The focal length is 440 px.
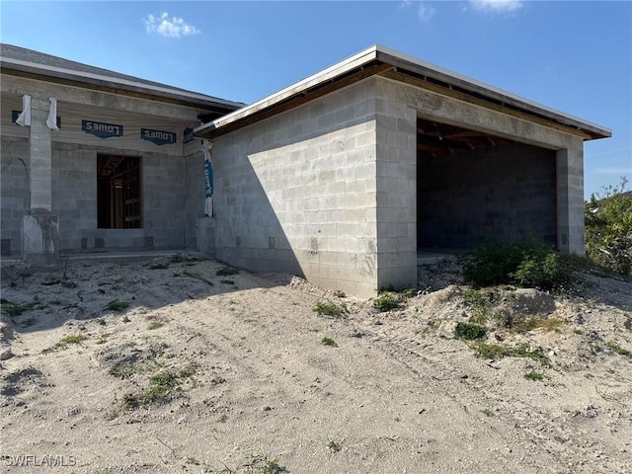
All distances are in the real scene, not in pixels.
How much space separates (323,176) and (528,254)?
4.15 metres

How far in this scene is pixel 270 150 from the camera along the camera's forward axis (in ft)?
33.4

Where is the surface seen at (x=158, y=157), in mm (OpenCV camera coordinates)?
(-4991, -2519, 13992)

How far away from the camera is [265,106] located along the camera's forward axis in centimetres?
959

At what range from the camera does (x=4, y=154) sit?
38.5 feet

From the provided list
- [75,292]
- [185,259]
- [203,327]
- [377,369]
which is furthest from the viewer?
[185,259]

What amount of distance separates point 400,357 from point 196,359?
2.48 m

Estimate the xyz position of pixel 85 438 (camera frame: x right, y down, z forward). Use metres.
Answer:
(-1.86, 1.63, 3.56)

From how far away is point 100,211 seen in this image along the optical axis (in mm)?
18703

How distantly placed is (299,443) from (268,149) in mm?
7694

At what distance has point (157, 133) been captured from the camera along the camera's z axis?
1388cm

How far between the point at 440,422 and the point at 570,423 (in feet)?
3.82

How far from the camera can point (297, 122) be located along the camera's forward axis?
30.8 feet

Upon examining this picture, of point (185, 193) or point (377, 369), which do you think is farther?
point (185, 193)

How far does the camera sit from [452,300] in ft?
23.7

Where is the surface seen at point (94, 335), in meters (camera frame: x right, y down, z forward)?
(-3.16, 1.40, 6.29)

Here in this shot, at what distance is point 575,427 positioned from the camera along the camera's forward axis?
12.8ft

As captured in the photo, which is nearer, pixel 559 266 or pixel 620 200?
pixel 559 266

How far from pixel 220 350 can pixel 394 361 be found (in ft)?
7.17

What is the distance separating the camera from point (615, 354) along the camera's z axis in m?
5.65

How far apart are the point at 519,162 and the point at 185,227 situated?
10.8 metres

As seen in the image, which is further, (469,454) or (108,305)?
(108,305)

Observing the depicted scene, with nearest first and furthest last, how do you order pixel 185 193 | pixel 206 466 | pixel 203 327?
pixel 206 466 → pixel 203 327 → pixel 185 193
